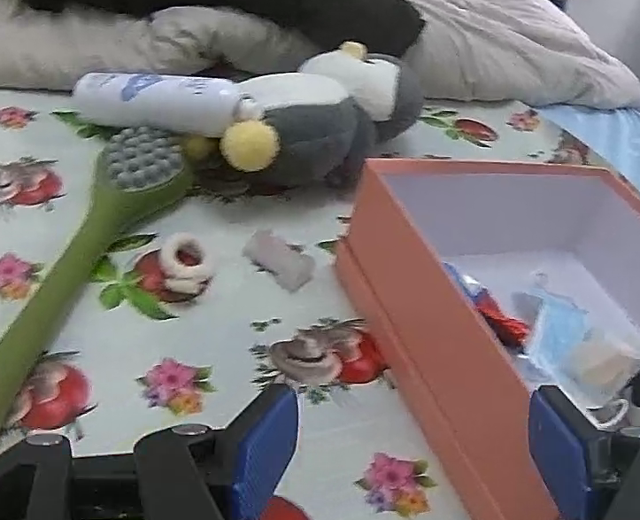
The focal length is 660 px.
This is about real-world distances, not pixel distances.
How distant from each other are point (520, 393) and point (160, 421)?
0.256 metres

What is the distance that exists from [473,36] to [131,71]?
1.863 feet

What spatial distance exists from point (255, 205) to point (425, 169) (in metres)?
0.191

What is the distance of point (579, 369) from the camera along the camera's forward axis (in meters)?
0.534

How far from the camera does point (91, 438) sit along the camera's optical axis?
44.1 centimetres

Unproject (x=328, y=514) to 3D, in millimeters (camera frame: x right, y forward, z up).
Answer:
(3, 439, -176)

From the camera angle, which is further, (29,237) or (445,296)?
(29,237)

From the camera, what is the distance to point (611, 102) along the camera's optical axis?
1.174 meters

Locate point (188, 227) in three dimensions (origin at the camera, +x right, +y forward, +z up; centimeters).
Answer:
(-13.0, 64.9, 3.2)

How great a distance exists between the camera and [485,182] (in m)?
0.646

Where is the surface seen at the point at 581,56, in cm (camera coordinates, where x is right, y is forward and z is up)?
(53.8, 126.9, 43.0)

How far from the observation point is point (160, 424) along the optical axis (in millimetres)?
465

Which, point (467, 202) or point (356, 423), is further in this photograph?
point (467, 202)

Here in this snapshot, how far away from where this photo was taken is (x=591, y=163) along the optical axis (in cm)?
85.9

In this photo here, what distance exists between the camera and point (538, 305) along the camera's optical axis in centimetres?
66.3

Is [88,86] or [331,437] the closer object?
[331,437]

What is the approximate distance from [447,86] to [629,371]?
60.3cm

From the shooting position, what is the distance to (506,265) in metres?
0.707

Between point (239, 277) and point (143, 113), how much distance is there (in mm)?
211

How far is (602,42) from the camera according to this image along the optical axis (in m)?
2.239

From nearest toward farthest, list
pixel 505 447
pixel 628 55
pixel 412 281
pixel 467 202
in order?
pixel 505 447 → pixel 412 281 → pixel 467 202 → pixel 628 55

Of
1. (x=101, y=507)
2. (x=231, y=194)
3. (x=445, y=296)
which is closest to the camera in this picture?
(x=101, y=507)

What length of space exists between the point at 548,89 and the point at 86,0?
772 millimetres
